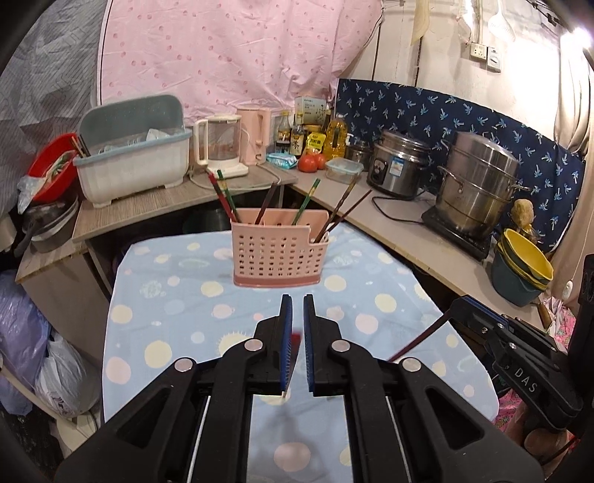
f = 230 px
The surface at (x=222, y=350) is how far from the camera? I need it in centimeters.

33.2 cm

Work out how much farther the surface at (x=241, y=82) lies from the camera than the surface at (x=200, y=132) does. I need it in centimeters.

14.6 cm

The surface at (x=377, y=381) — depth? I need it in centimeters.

6.0 cm

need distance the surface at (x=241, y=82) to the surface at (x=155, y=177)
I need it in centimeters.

60.6 cm

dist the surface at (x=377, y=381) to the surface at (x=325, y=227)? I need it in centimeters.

40.8 cm

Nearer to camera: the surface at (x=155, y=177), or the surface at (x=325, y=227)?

the surface at (x=325, y=227)

